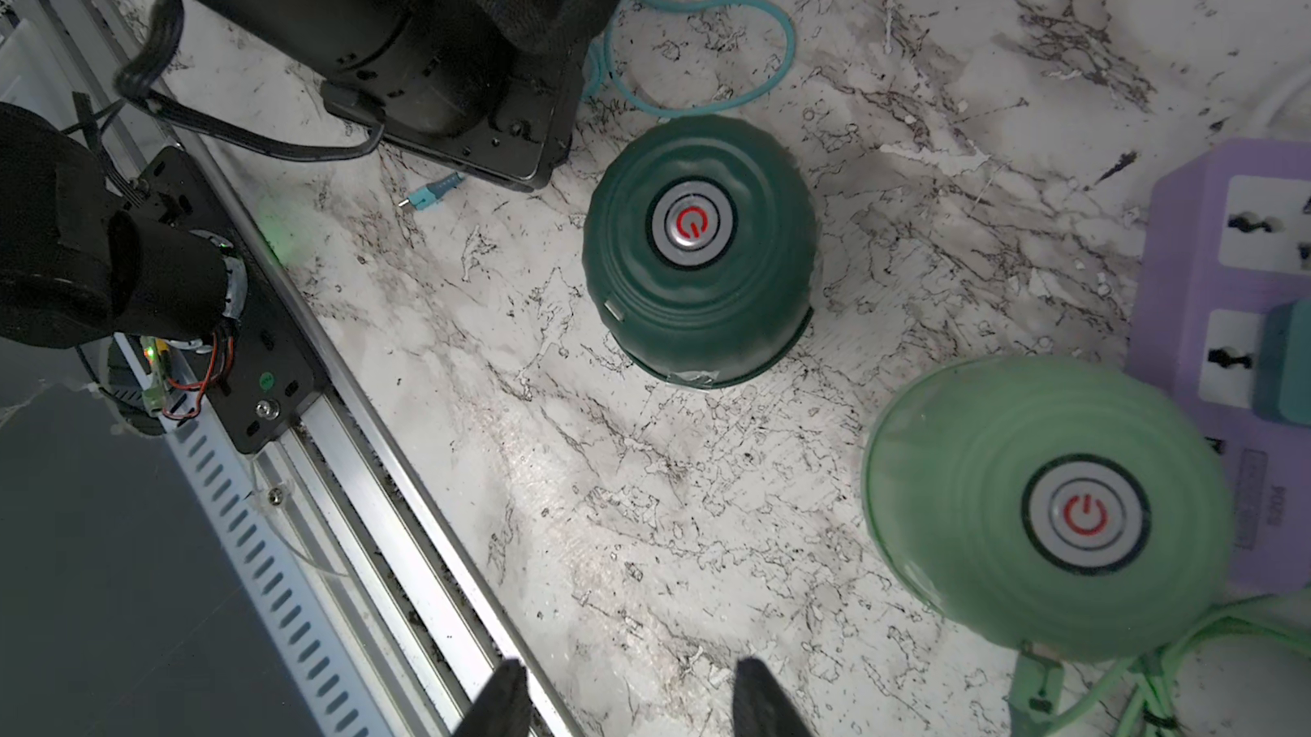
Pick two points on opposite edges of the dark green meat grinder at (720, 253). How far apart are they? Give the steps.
Actual size ≈ 7.4 cm
Edge pixels: (584, 242), (814, 261)
Apparent size = √((814 − 584)² + (261 − 242)²) = 231 px
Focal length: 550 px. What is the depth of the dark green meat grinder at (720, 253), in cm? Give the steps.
Distance = focal length × actual size ÷ apparent size = 550 × 7.4 ÷ 231 = 17.6 cm
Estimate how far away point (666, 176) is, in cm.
17.3
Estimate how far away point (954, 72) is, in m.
0.27
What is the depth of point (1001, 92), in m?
0.26
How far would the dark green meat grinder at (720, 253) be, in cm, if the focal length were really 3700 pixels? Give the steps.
Distance = focal length × actual size ÷ apparent size = 3700 × 7.4 ÷ 231 = 118.5 cm
